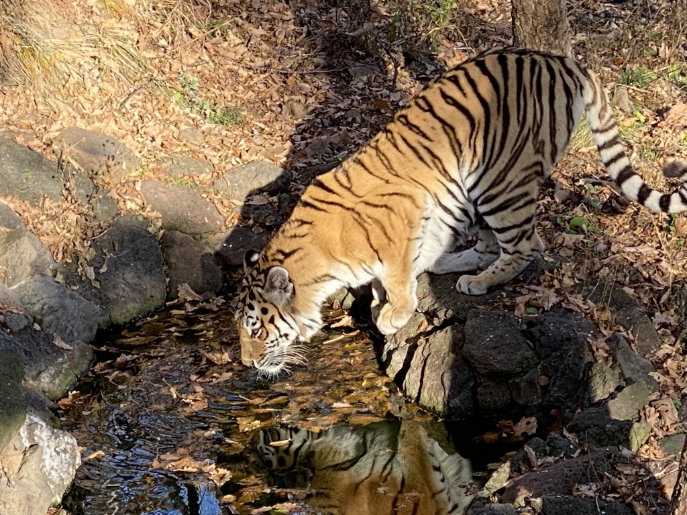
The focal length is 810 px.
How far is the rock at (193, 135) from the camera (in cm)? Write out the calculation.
Opposite edges: (179, 133), (204, 139)
Physical span ≈ 26.6 cm
Span in pixels = √((204 - 179)² + (139 - 133)²) = 26 px
Distance = focal length · physical span / span in pixels = 810 · 26.6 / 26 = 828.7 cm
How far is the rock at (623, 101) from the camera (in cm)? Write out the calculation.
Opposite edges: (617, 85), (627, 113)
Physical span ≈ 30.5 cm
Span in pixels = √((627 - 617)² + (113 - 85)²) = 30 px
Distance = focal length · physical span / span in pixels = 810 · 30.5 / 30 = 823.5 cm
